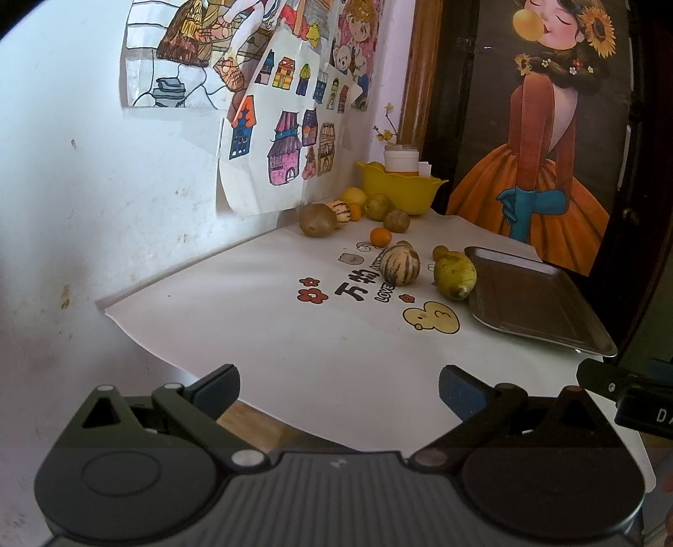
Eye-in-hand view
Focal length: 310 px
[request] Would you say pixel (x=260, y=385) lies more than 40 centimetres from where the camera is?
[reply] Nope.
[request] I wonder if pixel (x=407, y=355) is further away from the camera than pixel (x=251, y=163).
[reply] Nope.
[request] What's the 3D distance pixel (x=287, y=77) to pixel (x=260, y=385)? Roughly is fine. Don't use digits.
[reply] Thirty-nine centimetres.
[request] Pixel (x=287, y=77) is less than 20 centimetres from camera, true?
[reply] Nope.
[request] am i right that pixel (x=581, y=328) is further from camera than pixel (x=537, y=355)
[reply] Yep.
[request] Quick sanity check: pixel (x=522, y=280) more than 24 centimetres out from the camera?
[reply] Yep.
